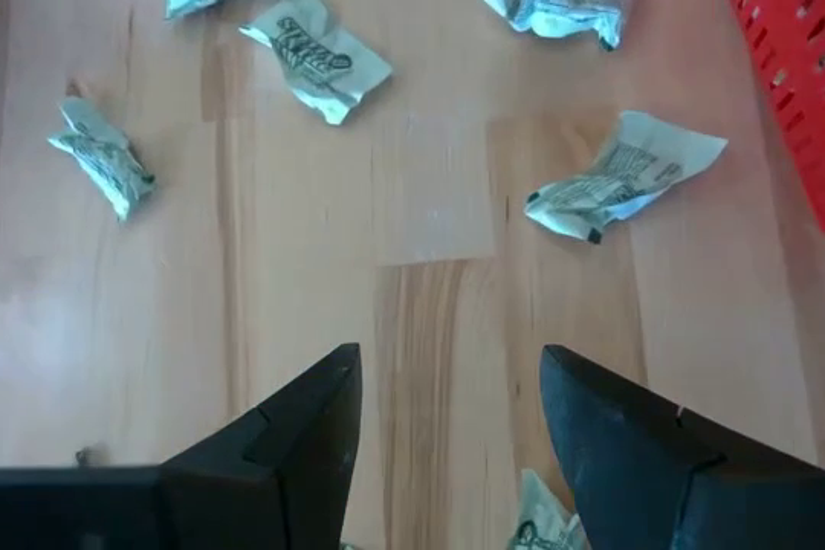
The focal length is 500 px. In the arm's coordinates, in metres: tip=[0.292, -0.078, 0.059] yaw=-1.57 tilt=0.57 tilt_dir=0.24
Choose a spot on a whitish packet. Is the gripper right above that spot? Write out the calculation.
Whitish packet: pixel (656, 153)
Spot straight below the gripper: (465, 371)
Error right in the picture ≈ 0.063 m
Error up in the picture ≈ 0.067 m
Picture right, in the arm's axes = (cos(yaw), sin(yaw)) = (cos(-1.57), sin(-1.57)) = (0.001, -1.000)
Picture up, in the arm's axes = (-sin(yaw), cos(yaw)) = (1.000, 0.001)
Move = error right × picture right + error up × picture up = 0.063 × (0.001, -1.000) + 0.067 × (1.000, 0.001) = (0.067, -0.063) m
Target = tip + move = (0.292, -0.078) + (0.067, -0.063) = (0.359, -0.141) m
Distance to move = √(0.067² + (-0.063)²) = 0.092 m
Lined up (within 0.02 m)? 0.092 ≥ 0.02, so no
